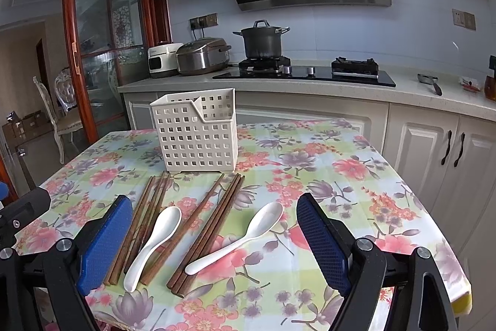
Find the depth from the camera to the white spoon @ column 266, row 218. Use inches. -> 11.6 in.
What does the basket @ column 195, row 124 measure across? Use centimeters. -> 14.7 cm.
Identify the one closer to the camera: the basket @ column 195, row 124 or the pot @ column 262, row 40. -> The basket.
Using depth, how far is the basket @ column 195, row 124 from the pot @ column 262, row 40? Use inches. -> 30.7 in.
